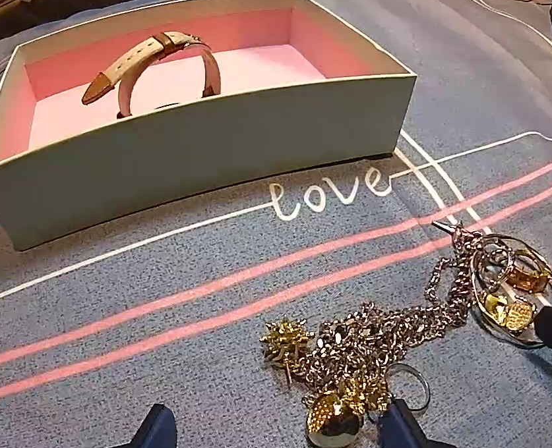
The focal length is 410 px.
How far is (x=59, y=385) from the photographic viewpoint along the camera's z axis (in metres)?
0.122

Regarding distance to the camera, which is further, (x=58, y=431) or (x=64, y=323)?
(x=64, y=323)

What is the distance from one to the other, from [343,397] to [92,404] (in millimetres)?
86

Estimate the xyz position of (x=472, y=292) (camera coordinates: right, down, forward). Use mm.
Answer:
(83, 26, 155)

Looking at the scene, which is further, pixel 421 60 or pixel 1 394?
pixel 421 60

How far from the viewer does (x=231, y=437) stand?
0.372 feet

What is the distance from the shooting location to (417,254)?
6.71 inches

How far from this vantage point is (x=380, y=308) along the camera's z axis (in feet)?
0.485

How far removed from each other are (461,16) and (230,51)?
265 mm

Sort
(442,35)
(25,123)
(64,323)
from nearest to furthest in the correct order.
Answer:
(64,323)
(25,123)
(442,35)

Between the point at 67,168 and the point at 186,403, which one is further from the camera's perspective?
the point at 67,168

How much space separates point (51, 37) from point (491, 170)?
0.289m

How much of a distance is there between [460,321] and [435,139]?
0.123 metres

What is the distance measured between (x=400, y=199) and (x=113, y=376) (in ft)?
0.492

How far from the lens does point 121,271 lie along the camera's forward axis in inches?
6.11

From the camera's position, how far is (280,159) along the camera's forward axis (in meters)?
0.190

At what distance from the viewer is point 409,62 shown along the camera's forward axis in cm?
29.3

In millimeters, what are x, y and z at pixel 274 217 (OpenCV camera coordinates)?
(-1, -3, 176)

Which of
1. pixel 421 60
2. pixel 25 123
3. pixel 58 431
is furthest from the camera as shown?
pixel 421 60

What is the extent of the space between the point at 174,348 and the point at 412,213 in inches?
4.97

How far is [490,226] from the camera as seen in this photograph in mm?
183

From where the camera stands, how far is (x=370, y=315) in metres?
0.145

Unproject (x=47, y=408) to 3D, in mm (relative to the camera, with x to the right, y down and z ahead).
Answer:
(-82, 61, 116)
